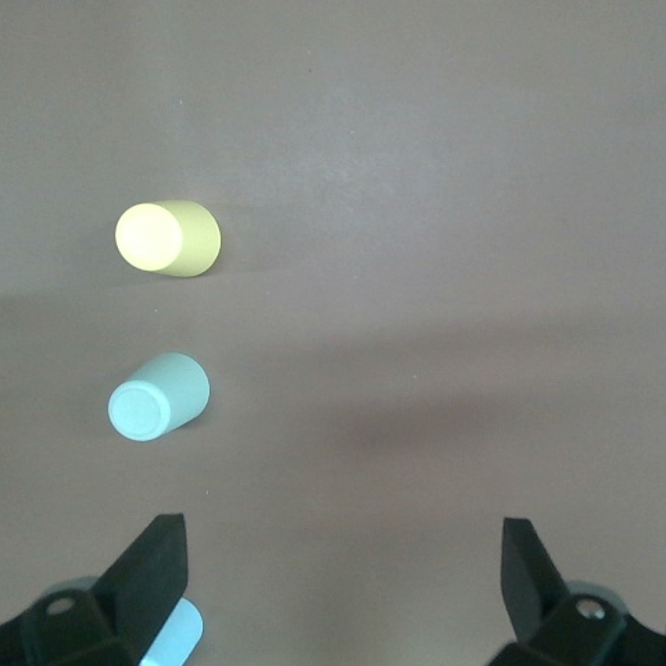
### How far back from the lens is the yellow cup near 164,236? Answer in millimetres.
Roughly 448 millimetres from the viewpoint.

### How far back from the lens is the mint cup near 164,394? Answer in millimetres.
Roughly 472 millimetres from the viewpoint.

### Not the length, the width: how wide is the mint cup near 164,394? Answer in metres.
Maybe 0.064 metres.

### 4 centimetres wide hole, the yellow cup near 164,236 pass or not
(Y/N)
N

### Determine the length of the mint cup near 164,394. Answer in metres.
It comes to about 0.099 metres.

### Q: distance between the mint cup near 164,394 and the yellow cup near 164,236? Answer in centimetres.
The distance is about 13.8 centimetres.

